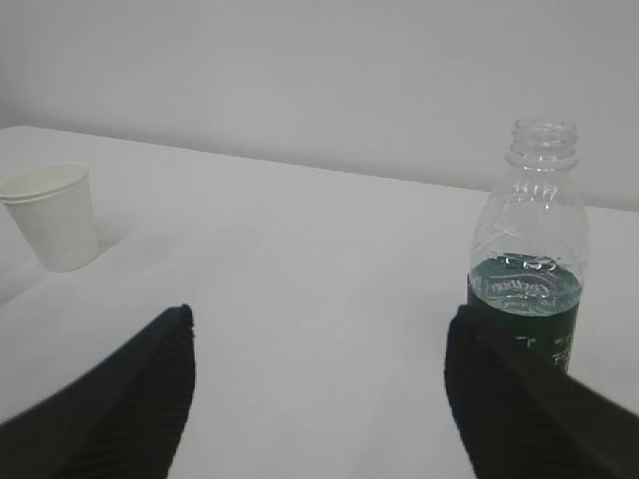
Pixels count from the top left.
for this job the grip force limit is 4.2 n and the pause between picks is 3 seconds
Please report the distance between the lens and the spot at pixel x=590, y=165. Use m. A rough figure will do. 0.49 metres
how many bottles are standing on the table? just one
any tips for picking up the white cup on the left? grip it gently, don't crush it
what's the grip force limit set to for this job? the grip force limit is 4.2 n.
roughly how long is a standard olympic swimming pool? an olympic pool is 50 metres long.
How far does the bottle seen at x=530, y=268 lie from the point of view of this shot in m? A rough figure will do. 0.25 metres
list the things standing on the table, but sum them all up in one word containers
